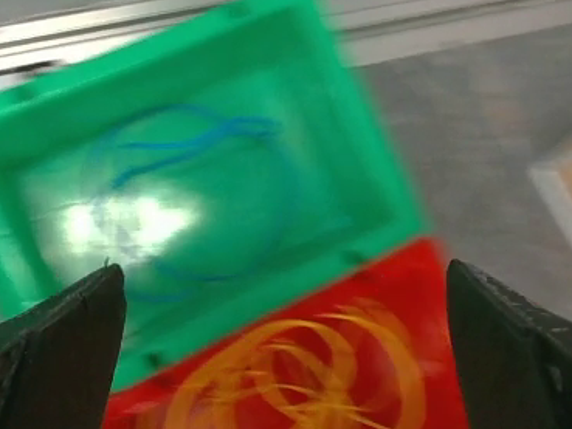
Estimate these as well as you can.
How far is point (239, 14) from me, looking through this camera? ~249mm
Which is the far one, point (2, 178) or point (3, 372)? point (2, 178)
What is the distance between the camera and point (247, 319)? ~238mm
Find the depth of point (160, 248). ~307mm
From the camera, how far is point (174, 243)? ~309mm
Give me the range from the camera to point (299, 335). ~294mm
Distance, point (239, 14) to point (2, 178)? ~134mm
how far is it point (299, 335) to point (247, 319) ~63mm
